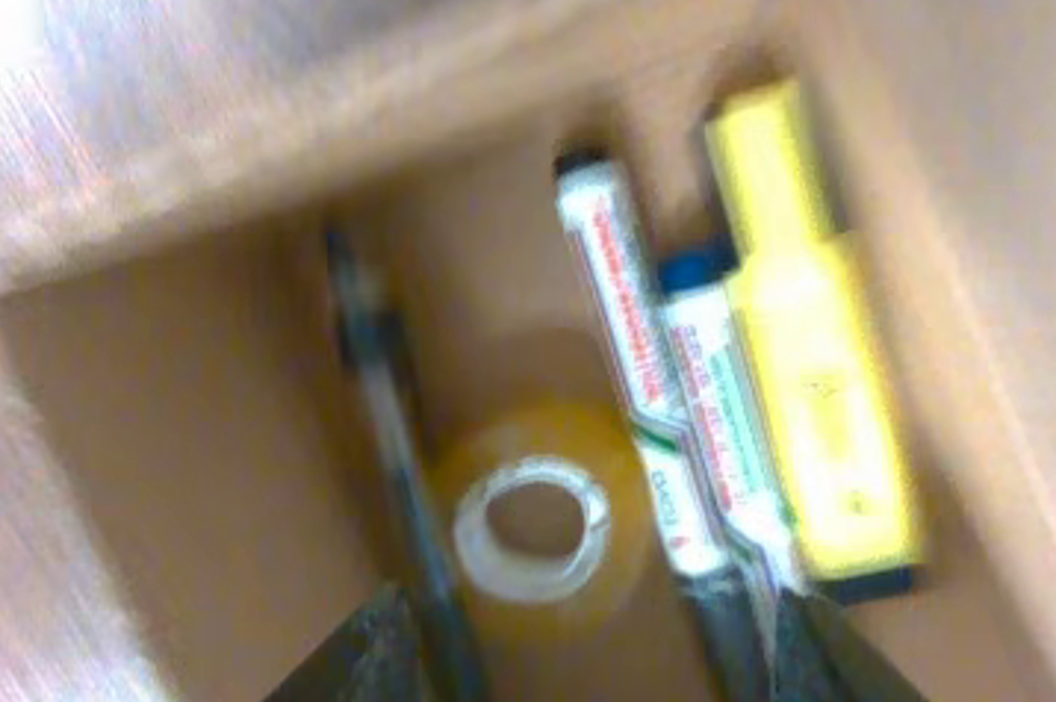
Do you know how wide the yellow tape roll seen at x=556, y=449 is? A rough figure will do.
2 inches
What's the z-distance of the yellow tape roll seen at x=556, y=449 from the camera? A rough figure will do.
9 inches
